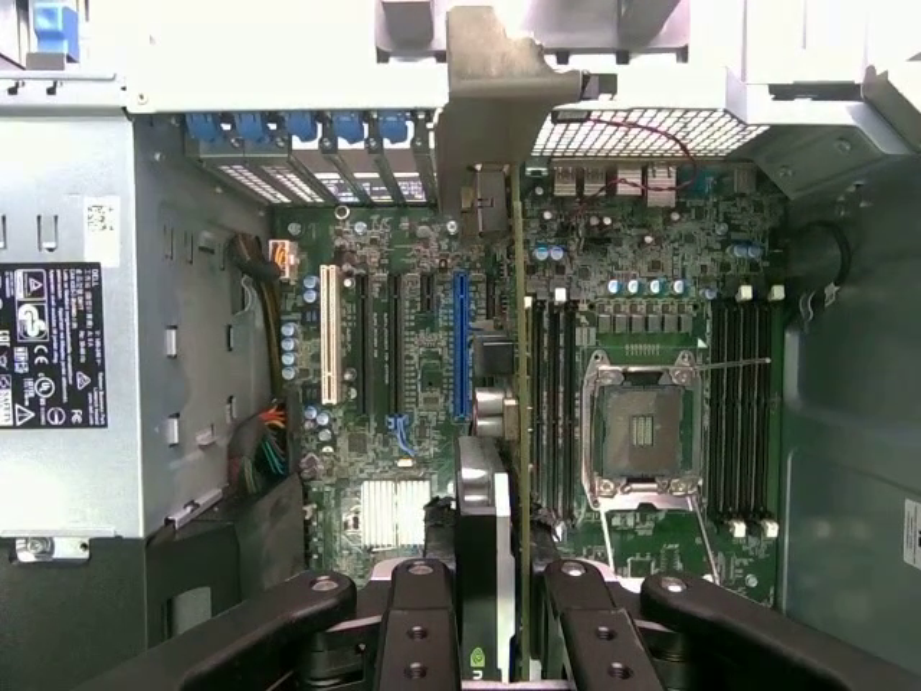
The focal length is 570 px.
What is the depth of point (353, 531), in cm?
36.5
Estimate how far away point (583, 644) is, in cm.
8.1
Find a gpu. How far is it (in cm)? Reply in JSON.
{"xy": [488, 576], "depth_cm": 11.9}
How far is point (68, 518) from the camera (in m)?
0.219
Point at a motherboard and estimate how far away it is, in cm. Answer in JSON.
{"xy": [635, 287], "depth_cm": 35.1}
